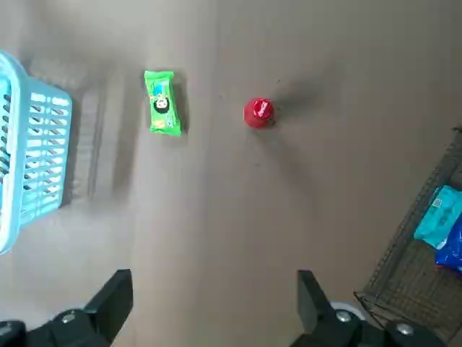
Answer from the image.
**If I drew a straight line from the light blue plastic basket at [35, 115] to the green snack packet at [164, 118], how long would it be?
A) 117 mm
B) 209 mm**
B

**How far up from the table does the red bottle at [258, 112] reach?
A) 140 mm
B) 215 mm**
A

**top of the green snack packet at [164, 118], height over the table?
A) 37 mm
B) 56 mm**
A

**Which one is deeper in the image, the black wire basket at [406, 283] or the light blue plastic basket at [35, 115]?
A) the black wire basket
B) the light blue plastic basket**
A

